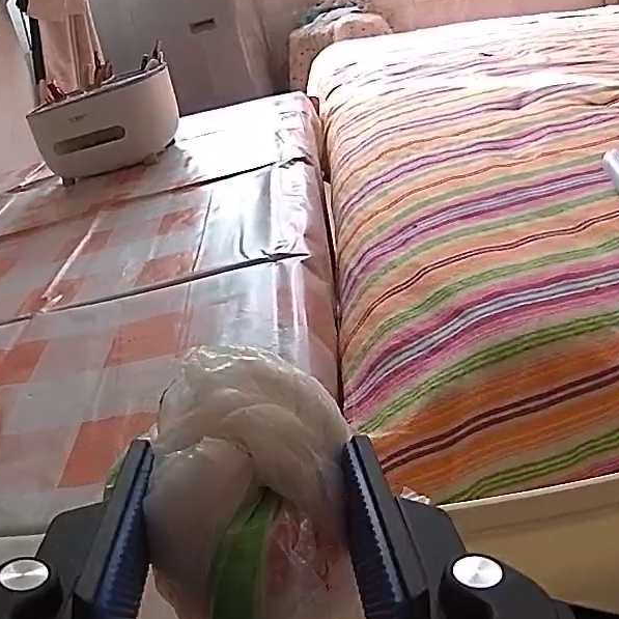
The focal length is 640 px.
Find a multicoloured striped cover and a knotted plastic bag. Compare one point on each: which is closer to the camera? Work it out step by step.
Multicoloured striped cover: pixel (488, 274), depth ≈ 36.0 cm
Knotted plastic bag: pixel (247, 540), depth ≈ 9.9 cm
Comparison: 9.9 < 36.0
Closer: knotted plastic bag
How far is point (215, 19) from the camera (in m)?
2.04
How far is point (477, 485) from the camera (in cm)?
27.6
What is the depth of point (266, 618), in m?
0.10
